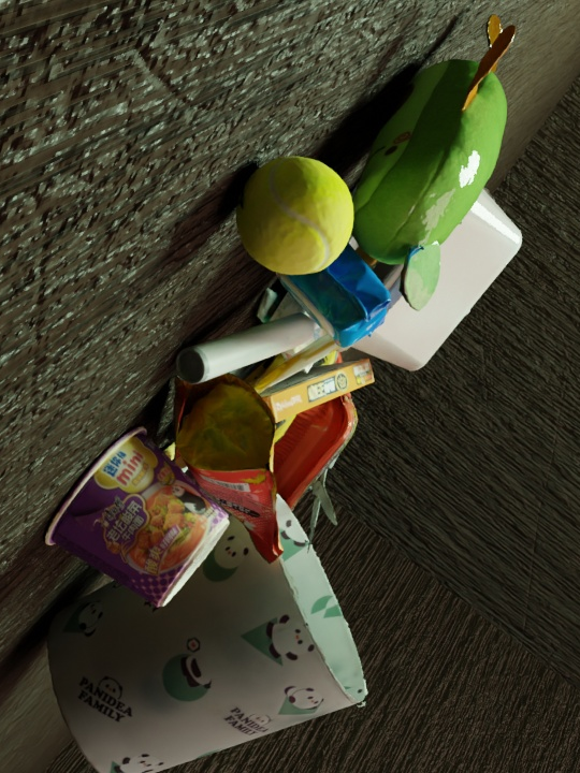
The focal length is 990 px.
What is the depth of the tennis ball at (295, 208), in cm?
54.6
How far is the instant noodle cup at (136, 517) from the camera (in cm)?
72.6
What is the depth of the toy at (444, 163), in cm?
72.6
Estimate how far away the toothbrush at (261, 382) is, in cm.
83.5
